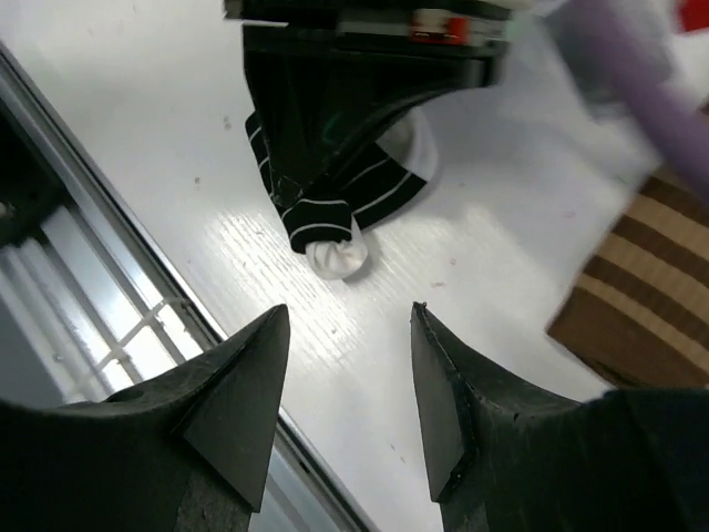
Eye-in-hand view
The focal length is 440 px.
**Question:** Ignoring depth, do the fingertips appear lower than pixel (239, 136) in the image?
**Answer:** Yes.

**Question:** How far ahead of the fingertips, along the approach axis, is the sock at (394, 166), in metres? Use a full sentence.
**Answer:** In the gripper's forward direction, the gap from the tips to the sock at (394, 166) measures 0.109 m.

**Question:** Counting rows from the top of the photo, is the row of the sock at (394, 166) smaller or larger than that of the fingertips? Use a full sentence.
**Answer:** The row number is smaller for the sock at (394, 166).

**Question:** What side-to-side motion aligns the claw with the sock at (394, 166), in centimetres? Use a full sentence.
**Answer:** The left/right gap between the gripper fingers and the sock at (394, 166) measures 2.1 cm right.

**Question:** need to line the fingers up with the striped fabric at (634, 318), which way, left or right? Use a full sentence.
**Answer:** With respect to the fingers, the striped fabric at (634, 318) is located on the right.

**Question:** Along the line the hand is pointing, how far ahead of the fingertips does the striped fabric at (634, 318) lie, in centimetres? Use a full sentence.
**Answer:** The approach depth from the fingertips to the striped fabric at (634, 318) is about 3.0 cm.

